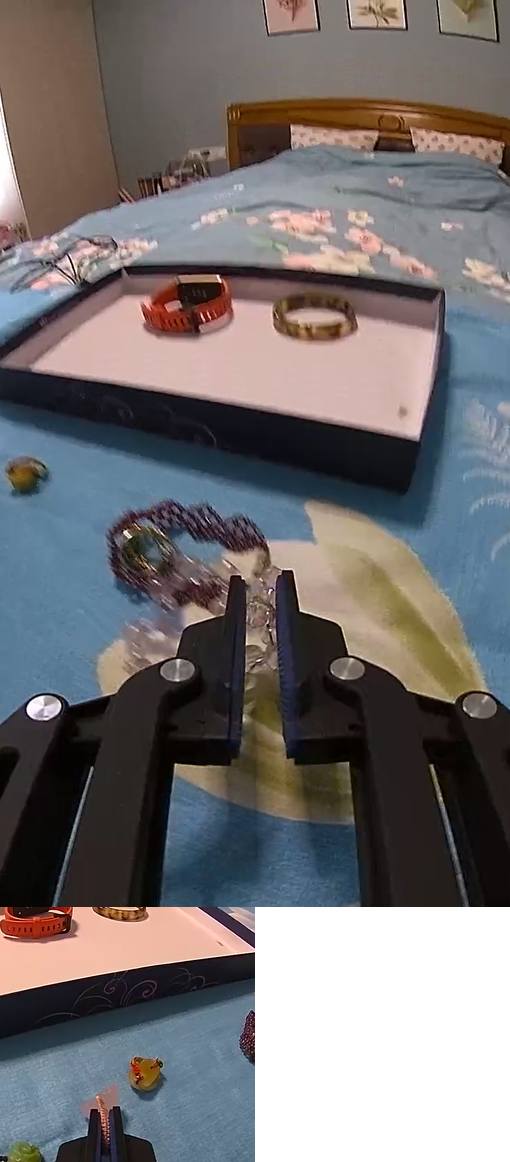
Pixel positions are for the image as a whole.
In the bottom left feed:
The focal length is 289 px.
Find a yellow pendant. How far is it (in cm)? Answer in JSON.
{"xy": [146, 1076], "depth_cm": 14.9}
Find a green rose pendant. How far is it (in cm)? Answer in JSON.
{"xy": [24, 1156], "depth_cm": 11.3}
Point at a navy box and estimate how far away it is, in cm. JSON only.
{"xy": [99, 1008], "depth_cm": 18.4}
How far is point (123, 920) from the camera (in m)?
0.285
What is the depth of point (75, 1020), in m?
0.182
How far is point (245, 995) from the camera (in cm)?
22.7
